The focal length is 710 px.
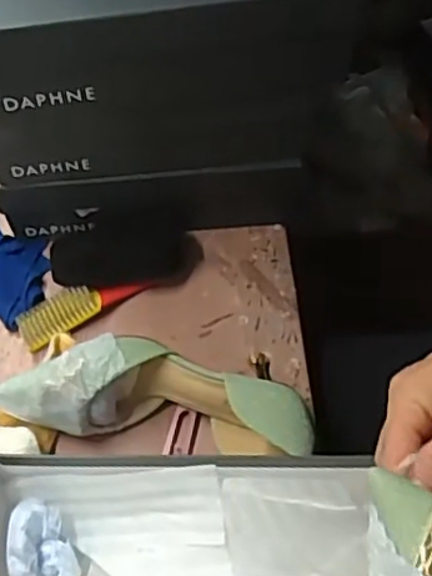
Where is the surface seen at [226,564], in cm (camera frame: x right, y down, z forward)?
(0.6, 18.2, 50.3)

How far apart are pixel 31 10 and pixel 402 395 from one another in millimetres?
359

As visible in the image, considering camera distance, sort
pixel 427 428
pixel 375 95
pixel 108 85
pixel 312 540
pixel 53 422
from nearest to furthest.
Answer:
pixel 427 428 → pixel 312 540 → pixel 108 85 → pixel 53 422 → pixel 375 95

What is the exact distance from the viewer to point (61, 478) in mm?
536

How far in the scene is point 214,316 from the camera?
685 mm

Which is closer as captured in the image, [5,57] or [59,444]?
[5,57]

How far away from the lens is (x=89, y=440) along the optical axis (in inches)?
24.24

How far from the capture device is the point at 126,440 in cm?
62.0

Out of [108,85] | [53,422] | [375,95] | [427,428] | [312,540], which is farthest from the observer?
[375,95]

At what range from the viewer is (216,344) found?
67.0 cm

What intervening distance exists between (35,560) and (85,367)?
0.14m

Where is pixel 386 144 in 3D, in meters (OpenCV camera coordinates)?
(0.297, -0.254, 1.233)

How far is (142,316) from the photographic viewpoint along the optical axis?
2.240 feet

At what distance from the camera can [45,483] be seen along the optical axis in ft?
1.77

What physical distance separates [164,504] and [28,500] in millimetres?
98

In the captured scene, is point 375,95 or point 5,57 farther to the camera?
point 375,95

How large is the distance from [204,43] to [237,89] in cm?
5.8

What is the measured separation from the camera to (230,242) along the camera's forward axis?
28.42 inches

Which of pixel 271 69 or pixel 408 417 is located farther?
pixel 271 69

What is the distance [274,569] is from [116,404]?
0.20 m

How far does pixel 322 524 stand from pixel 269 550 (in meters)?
0.04

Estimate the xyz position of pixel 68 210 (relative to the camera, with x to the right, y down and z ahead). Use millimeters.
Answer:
(-147, -78, 690)

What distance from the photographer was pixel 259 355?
25.82 inches
